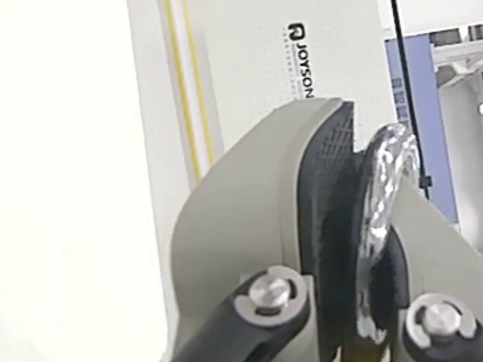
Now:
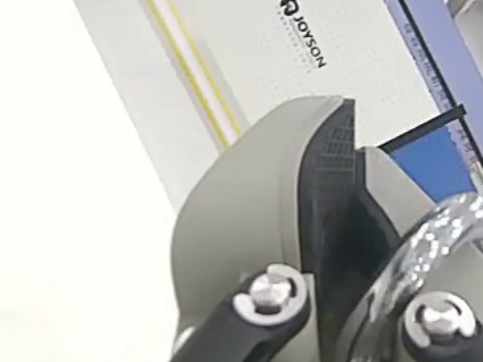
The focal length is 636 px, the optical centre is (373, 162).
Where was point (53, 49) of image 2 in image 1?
[94, 18]
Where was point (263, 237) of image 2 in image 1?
moved
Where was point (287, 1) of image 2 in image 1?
[295, 26]
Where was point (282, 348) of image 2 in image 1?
on the gripper
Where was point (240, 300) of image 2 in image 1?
on the gripper
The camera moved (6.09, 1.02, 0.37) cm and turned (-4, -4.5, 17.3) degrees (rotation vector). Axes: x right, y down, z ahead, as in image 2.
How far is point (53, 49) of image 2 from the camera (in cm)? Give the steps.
Match in image 1: (94, 18)
Lens distortion: too large to triangulate
Depth ≈ 65.8 cm
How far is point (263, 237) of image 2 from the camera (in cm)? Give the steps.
Match in image 1: it moved, so can't triangulate
Depth ≈ 9.4 cm
